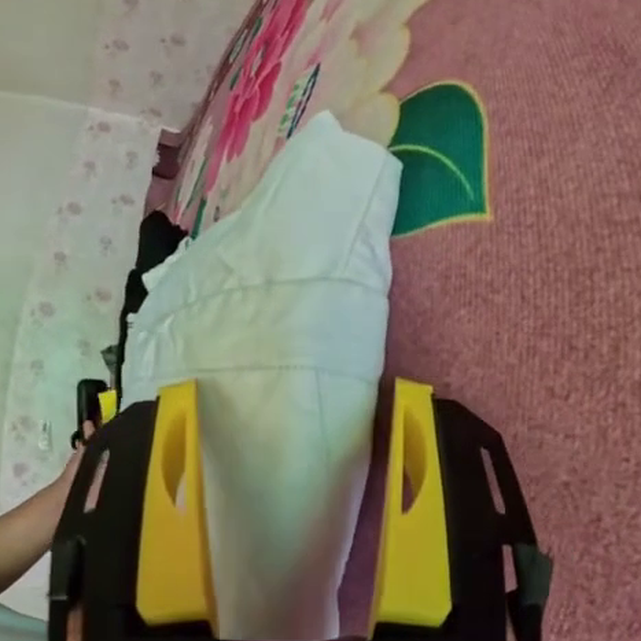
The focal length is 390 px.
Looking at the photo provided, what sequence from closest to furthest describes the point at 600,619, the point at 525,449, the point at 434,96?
the point at 600,619, the point at 525,449, the point at 434,96

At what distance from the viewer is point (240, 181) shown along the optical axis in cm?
59.8

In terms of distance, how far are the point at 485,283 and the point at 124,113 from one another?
87.86 inches

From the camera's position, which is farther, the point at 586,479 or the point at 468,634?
the point at 586,479

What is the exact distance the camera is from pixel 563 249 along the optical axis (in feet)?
0.414

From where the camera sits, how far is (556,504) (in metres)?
0.101

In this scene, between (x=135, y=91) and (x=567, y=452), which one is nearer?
(x=567, y=452)

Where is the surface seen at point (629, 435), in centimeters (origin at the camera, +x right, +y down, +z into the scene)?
(9.1, 2.9, 9.0)

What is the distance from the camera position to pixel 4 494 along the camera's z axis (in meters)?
1.331

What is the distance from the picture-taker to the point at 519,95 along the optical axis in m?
0.158

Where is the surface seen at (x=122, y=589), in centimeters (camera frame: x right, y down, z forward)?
(-3.5, 4.7, 5.2)

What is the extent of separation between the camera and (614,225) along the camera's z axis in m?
0.110

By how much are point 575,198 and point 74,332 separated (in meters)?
1.952

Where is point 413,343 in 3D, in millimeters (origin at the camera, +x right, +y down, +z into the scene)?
(44, 10, 181)

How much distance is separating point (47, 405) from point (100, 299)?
57.2 cm

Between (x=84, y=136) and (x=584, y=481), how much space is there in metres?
2.288

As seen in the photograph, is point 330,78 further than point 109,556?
Yes

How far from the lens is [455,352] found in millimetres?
159

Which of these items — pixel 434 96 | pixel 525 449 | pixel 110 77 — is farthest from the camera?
pixel 110 77

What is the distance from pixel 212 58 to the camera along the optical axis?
1502 millimetres

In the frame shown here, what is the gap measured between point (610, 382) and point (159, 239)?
991 mm

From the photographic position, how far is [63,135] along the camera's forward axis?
1634mm
